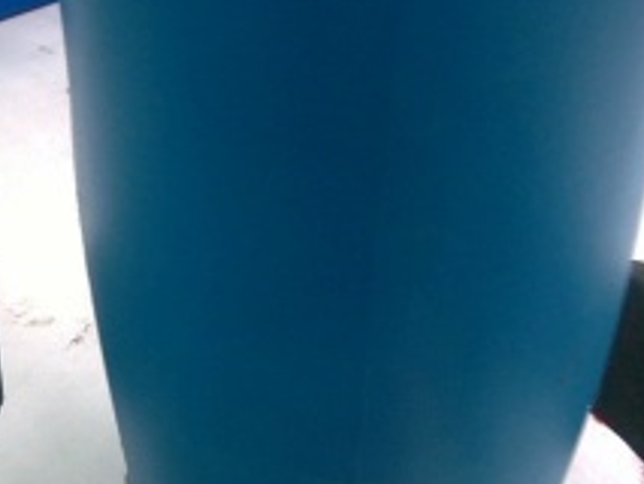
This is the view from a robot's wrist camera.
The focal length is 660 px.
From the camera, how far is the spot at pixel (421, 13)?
around 45 millimeters

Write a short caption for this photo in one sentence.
A smooth blue object with curved sides fills most of a close-up view against a pale background.

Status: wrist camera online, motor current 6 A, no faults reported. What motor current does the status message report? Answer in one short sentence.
The reported motor current is 6 A.

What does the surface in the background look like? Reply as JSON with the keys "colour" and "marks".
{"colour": "white", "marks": "a few faint dark smudges"}

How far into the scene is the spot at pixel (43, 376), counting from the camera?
around 176 millimeters

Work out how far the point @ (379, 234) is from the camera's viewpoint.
around 52 millimeters

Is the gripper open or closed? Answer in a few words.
Can't tell from this view.

